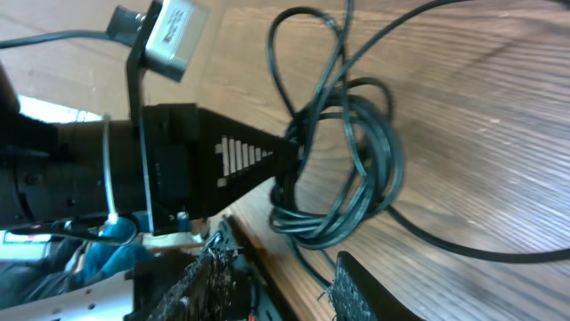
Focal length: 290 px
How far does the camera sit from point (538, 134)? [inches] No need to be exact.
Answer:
8 in
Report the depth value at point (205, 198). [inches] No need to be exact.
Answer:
6 in
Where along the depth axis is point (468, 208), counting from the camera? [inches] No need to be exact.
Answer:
9 in
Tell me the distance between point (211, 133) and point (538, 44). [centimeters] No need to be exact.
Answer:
24 cm
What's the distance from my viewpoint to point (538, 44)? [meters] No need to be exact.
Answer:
0.21 m
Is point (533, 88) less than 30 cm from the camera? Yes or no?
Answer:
Yes
